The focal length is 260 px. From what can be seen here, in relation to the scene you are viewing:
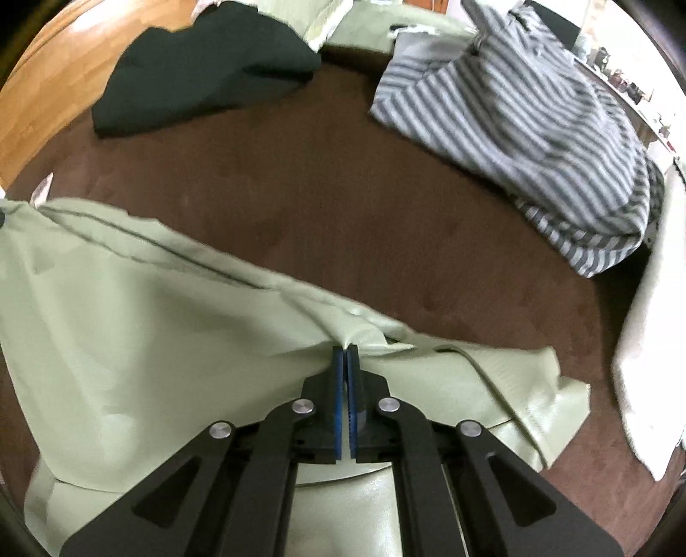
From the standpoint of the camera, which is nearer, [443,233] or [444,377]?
[444,377]

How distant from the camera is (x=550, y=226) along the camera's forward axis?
0.21 meters

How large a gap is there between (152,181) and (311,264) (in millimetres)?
227

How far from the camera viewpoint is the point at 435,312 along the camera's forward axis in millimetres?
181

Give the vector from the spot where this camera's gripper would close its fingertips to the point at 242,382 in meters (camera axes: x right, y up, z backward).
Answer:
(-0.056, -0.018, -0.002)

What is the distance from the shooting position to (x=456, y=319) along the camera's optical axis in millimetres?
179

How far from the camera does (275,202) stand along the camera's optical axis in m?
0.22

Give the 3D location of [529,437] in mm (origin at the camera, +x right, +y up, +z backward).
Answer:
(125, -101, -118)

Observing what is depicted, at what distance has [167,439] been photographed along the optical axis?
114 millimetres

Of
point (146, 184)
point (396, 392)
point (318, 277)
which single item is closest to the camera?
point (396, 392)

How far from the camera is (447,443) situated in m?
0.07

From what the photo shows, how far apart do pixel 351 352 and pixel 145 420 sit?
14.2 centimetres

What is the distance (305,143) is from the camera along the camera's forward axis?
0.26 meters

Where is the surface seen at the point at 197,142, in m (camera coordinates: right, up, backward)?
(-0.181, 0.179, -0.261)

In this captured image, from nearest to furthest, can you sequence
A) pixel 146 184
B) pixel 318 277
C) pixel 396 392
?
pixel 396 392 < pixel 318 277 < pixel 146 184

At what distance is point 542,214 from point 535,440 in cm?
21.5

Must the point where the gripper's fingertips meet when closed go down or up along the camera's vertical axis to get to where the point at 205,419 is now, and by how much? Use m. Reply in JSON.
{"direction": "down", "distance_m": 0.040}

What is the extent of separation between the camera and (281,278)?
17.5cm

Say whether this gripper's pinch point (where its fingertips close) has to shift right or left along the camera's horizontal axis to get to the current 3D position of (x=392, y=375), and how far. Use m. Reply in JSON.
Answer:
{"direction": "right", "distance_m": 0.026}

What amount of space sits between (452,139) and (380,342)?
0.779 feet

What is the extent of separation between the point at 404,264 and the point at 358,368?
11.3cm

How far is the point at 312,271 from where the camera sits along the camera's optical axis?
191 mm

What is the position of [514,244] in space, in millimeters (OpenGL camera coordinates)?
(168, 39, -212)

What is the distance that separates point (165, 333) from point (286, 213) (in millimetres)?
136

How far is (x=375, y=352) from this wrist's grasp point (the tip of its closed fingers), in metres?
0.02

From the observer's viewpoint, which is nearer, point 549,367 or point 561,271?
point 549,367

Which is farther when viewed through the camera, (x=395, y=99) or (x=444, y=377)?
(x=395, y=99)
